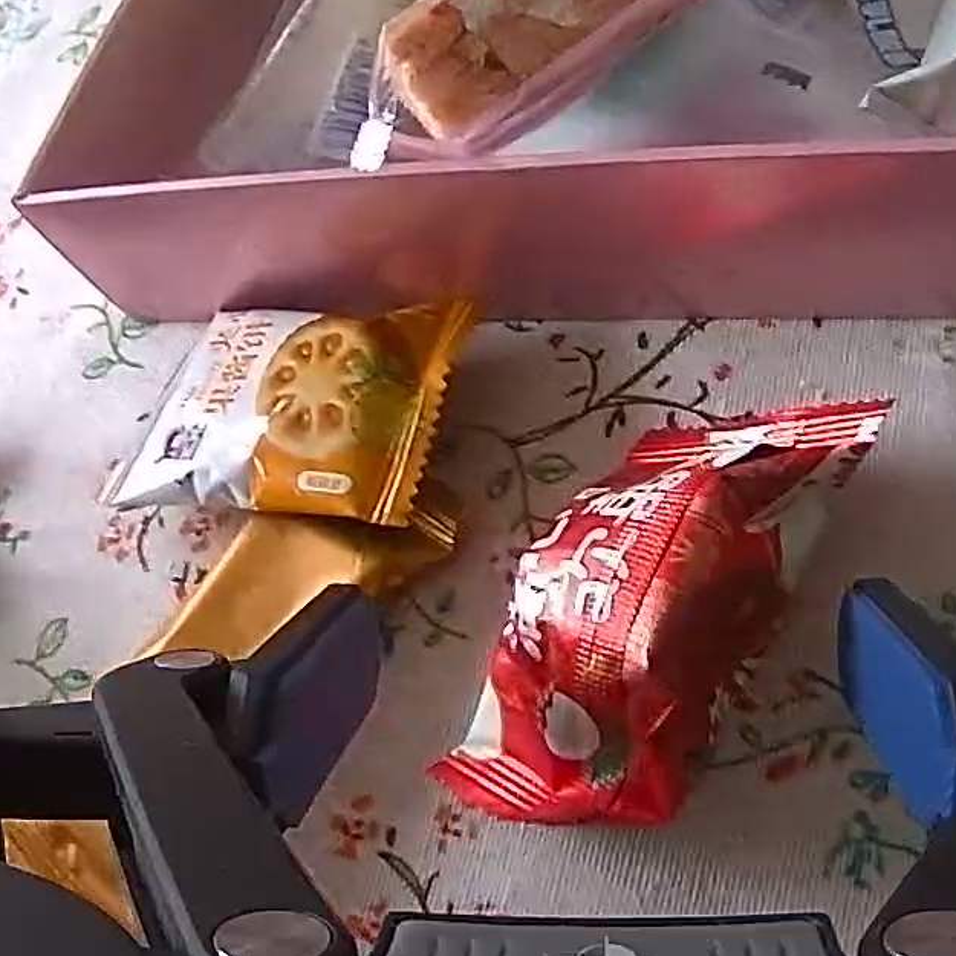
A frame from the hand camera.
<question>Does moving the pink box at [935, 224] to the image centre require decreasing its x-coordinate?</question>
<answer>Yes</answer>
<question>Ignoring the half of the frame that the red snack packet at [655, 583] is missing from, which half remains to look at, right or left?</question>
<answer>Right</answer>
